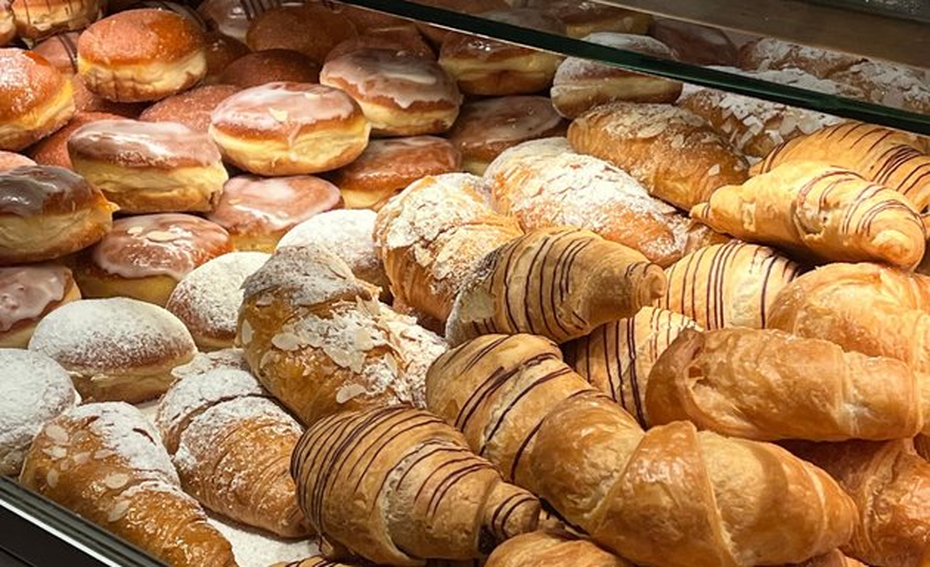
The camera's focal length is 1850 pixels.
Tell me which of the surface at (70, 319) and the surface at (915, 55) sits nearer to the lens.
The surface at (915, 55).
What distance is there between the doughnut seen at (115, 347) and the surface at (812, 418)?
0.414 metres.
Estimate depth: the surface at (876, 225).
0.902 metres.
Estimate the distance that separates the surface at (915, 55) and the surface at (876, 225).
0.208 metres.
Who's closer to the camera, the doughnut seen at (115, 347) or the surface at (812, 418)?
The surface at (812, 418).
